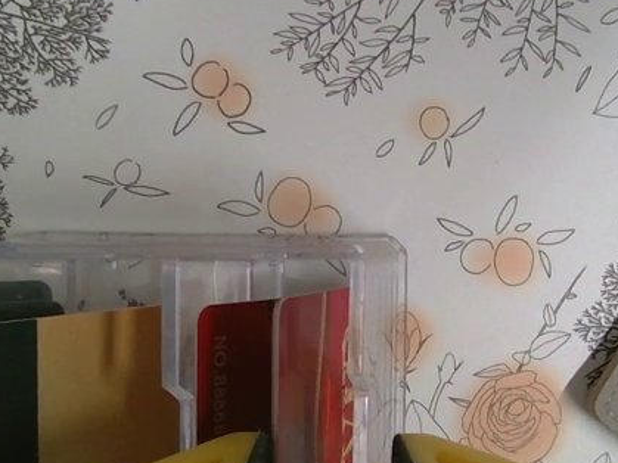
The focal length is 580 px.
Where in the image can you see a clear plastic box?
(375, 266)

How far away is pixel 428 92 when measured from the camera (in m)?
0.151

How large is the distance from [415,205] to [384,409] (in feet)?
0.177

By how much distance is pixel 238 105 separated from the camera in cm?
14.9

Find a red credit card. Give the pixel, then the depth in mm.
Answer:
[309,367], 98 mm

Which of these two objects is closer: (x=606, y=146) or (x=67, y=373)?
(x=67, y=373)

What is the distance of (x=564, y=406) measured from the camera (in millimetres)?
151

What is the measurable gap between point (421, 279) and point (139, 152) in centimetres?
7.9

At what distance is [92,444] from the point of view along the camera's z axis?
0.334 feet

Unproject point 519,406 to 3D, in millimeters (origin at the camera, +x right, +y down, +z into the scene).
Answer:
(57, 47, 151)

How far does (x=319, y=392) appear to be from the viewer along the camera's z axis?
0.324ft

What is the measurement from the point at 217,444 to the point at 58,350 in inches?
1.39

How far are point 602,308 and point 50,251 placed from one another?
0.145m

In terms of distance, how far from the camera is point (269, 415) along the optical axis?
0.096 metres

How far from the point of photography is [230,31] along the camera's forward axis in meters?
0.149

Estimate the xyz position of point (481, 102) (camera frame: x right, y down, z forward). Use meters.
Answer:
(0.046, -0.034, 0.152)

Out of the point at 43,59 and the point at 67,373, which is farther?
the point at 43,59

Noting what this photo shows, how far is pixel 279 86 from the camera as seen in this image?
14.9 cm

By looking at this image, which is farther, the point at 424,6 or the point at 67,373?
the point at 424,6
